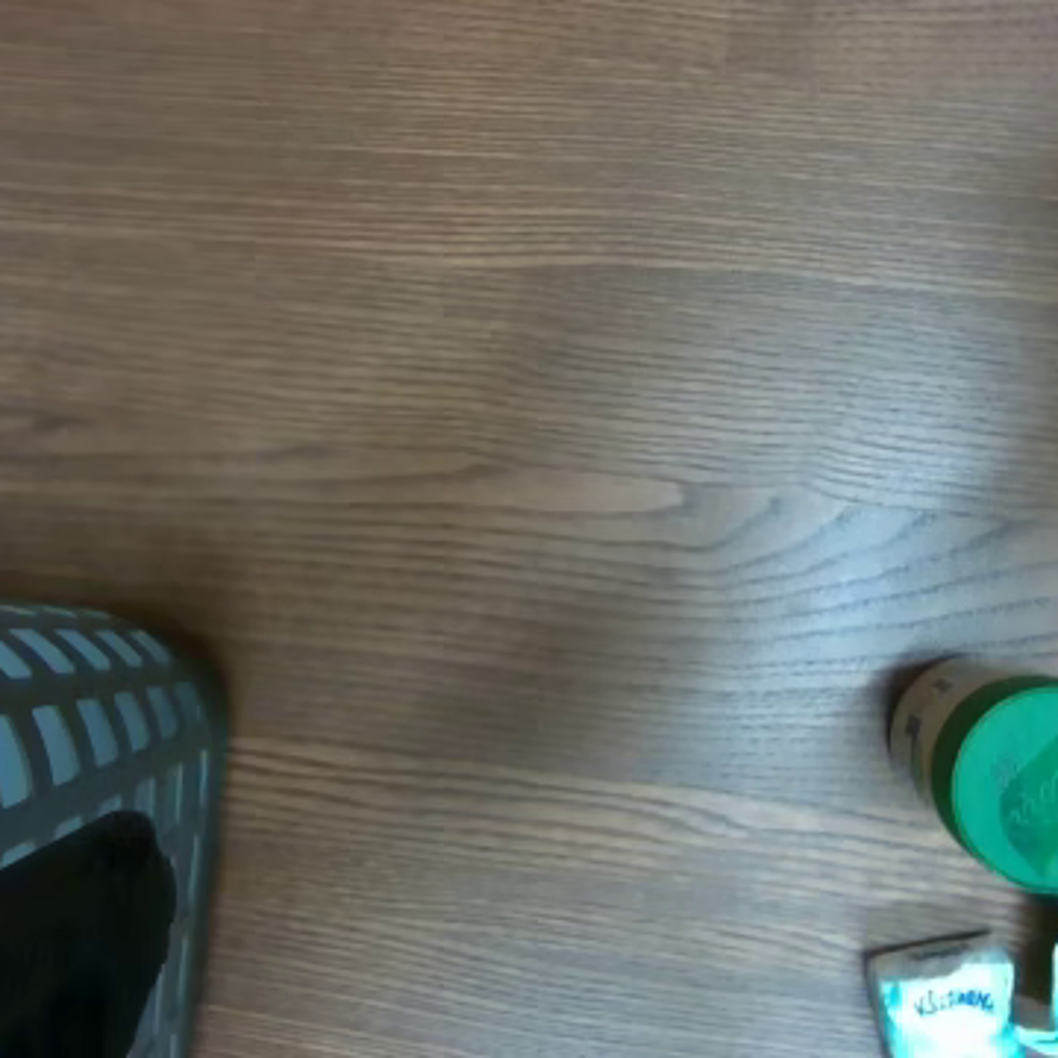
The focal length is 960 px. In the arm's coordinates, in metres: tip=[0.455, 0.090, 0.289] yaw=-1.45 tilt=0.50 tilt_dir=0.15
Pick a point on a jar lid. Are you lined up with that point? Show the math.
Jar lid: pixel (1047, 783)
Where the gripper would land: (640, 646)
Offset right in the picture: about 0.128 m
Offset up in the picture: about -0.034 m
Picture right, in the arm's axes = (cos(yaw), sin(yaw)) = (cos(-1.45), sin(-1.45)) = (0.121, -0.993)
Picture up, in the arm's axes = (-sin(yaw), cos(yaw)) = (0.993, 0.121)
Move = offset right * picture right + offset up * picture up = 0.128 * (0.121, -0.993) + (-0.034) * (0.993, 0.121) = (-0.018, -0.131) m
New position = tip + move = (0.455, 0.090) + (-0.018, -0.131) = (0.437, -0.041) m
Length of the move = sqrt((-0.018)^2 + (-0.131)^2) = 0.132 m
Lined up (within 0.02 m)? 0.132 >= 0.02, so no
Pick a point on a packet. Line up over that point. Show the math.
Packet: pixel (941, 980)
Where the gripper would land: (640, 646)
Offset right in the picture: about 0.113 m
Offset up in the picture: about -0.120 m
Picture right, in the arm's axes = (cos(yaw), sin(yaw)) = (cos(-1.45), sin(-1.45)) = (0.121, -0.993)
Picture up, in the arm's axes = (-sin(yaw), cos(yaw)) = (0.993, 0.121)
Move = offset right * picture right + offset up * picture up = 0.113 * (0.121, -0.993) + (-0.120) * (0.993, 0.121) = (-0.105, -0.127) m
New position = tip + move = (0.455, 0.090) + (-0.105, -0.127) = (0.350, -0.037) m
Length of the move = sqrt((-0.105)^2 + (-0.127)^2) = 0.165 m
Lined up before the move (within 0.02 m)? 0.165 >= 0.02, so no
